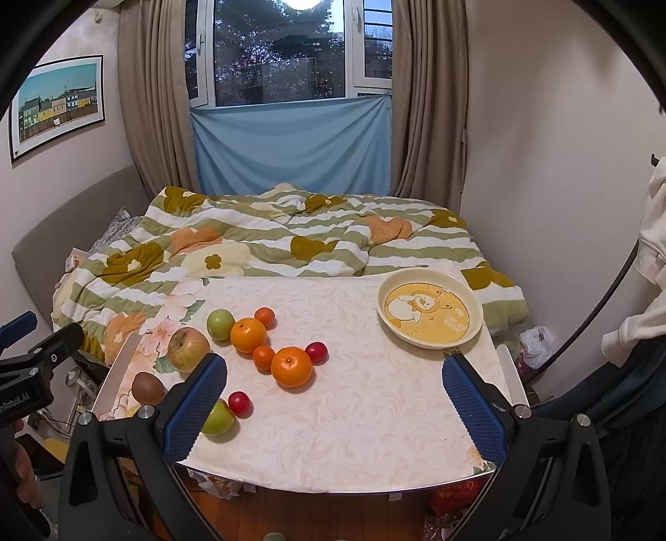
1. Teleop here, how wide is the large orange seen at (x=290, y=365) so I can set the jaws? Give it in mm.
A gripper closing on the large orange seen at (x=290, y=365) needs an opening of about 56 mm.
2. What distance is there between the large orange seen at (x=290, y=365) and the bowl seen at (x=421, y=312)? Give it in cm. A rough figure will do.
From the large orange seen at (x=290, y=365) to the bowl seen at (x=421, y=312) it is 25 cm.
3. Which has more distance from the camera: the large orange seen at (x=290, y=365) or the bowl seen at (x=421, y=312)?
Between the large orange seen at (x=290, y=365) and the bowl seen at (x=421, y=312), the one that lies farther from the camera is the bowl.
